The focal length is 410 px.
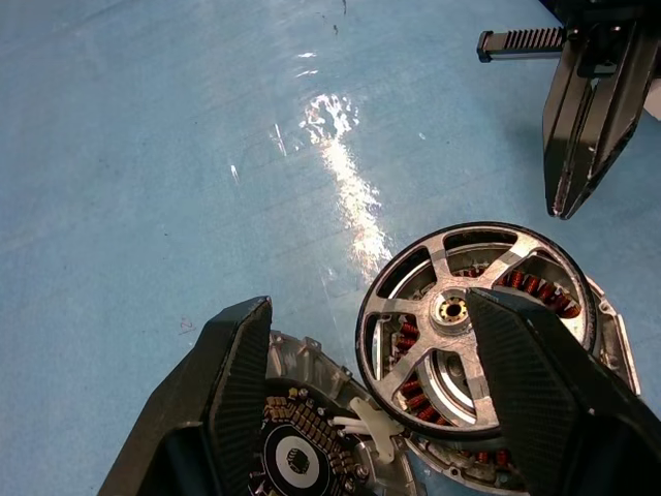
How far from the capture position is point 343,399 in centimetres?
14.6

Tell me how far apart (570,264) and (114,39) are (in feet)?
1.344

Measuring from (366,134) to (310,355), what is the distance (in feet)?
0.494

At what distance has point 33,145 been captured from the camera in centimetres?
33.1

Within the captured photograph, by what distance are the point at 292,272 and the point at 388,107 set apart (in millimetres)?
119

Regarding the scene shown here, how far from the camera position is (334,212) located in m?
0.234

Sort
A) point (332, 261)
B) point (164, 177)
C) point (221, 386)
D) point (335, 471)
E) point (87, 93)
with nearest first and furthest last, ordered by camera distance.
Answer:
point (221, 386), point (335, 471), point (332, 261), point (164, 177), point (87, 93)

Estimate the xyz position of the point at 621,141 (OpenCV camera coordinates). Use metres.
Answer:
(0.106, -0.041, 0.147)

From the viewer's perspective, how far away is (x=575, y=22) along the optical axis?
15.4cm

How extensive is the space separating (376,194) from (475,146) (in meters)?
0.061

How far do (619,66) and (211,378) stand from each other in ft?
0.571

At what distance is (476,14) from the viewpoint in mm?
265

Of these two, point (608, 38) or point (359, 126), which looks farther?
point (359, 126)

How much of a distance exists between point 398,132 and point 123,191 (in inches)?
7.53

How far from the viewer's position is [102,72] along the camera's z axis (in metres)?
0.348

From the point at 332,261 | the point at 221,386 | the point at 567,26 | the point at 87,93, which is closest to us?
the point at 221,386

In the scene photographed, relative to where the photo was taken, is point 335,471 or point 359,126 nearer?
point 335,471

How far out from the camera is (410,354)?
144 millimetres

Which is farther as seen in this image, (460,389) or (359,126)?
(359,126)

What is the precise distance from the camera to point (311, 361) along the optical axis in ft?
0.490

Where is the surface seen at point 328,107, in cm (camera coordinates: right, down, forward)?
(-0.2, -9.4, 26.5)

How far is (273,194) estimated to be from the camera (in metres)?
0.249

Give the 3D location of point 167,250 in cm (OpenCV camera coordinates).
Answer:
(-10.2, -0.1, 25.2)
